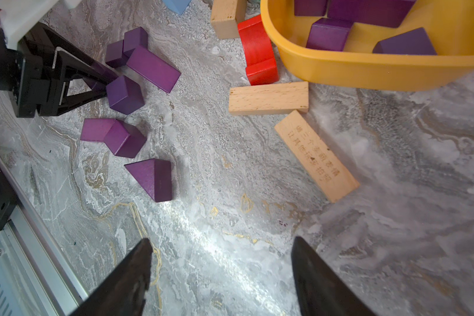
Relative to the gripper, the purple bricks at (154,69) is on the left.
If the robot picked up the purple bricks at (154,69), it would carry it to the tan blocks at (268,98) by moving it to the right in the frame.
For the red block at (256,46) to line up with the gripper, a person would need to move it in this view to the left.
The answer for where the red block at (256,46) is vertically in the image relative to the tan blocks at (268,98) is up.
